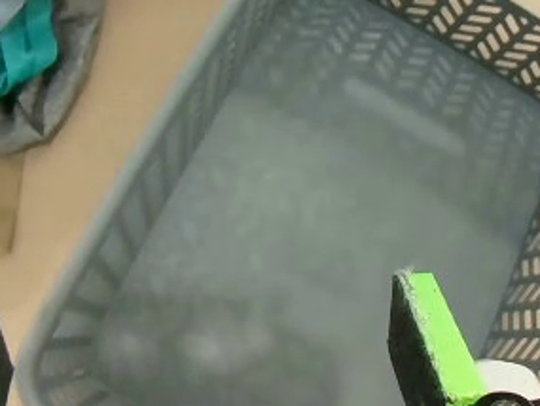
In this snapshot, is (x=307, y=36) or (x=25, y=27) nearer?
(x=25, y=27)

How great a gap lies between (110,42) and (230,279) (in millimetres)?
154

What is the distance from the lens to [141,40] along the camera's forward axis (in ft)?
1.29

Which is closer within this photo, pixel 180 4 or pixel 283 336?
pixel 283 336

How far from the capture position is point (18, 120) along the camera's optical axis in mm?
356

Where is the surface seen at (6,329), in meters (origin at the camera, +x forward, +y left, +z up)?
(0.351, 0.142, -0.070)

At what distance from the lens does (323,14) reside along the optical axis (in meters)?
0.41

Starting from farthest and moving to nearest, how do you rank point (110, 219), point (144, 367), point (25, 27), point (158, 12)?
point (158, 12) > point (144, 367) > point (25, 27) > point (110, 219)

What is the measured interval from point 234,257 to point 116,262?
0.268 ft

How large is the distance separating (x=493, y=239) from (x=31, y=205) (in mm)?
270

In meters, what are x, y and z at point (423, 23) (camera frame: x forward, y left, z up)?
(0.410, -0.095, 0.111)

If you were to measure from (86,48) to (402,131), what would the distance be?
19.1 centimetres

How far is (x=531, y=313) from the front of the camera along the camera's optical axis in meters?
0.36

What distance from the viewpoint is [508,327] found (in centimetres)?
37.2

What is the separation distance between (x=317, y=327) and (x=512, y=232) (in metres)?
0.14

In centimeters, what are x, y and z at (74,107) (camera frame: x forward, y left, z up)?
(38.0, 11.2, 5.3)

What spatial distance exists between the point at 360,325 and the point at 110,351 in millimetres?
137

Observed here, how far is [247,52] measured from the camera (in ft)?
1.24

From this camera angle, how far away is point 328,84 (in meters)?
0.40

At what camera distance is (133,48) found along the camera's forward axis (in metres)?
0.39

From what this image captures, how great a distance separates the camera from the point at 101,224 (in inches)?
9.70

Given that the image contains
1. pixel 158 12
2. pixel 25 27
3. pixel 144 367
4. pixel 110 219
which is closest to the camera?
pixel 110 219

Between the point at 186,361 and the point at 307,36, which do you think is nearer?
the point at 186,361
